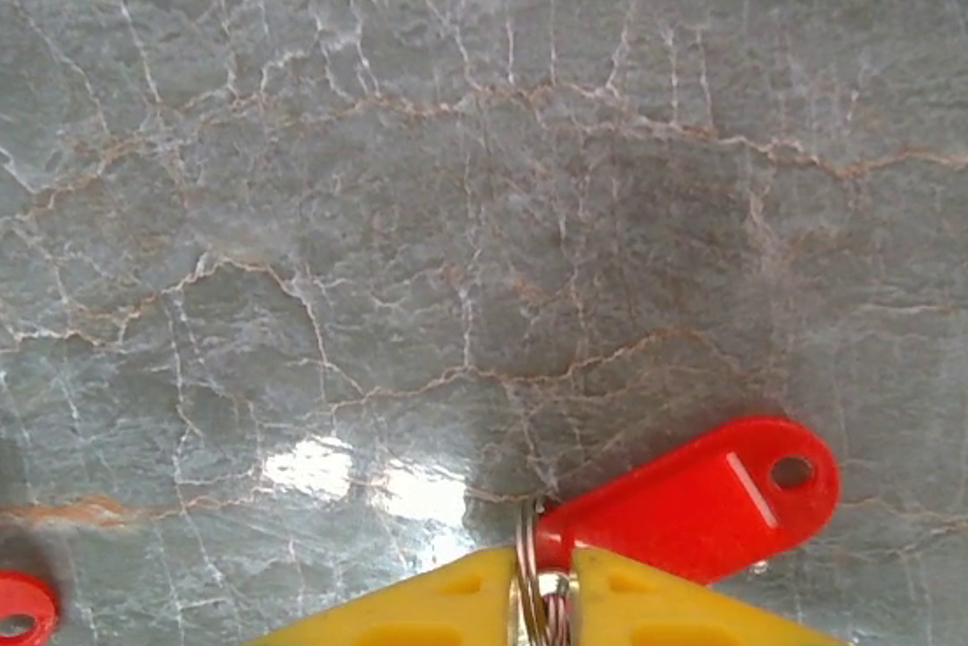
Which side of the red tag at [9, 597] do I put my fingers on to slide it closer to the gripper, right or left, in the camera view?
left
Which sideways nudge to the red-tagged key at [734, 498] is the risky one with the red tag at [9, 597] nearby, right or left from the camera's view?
left
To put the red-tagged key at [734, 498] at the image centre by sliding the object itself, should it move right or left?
left
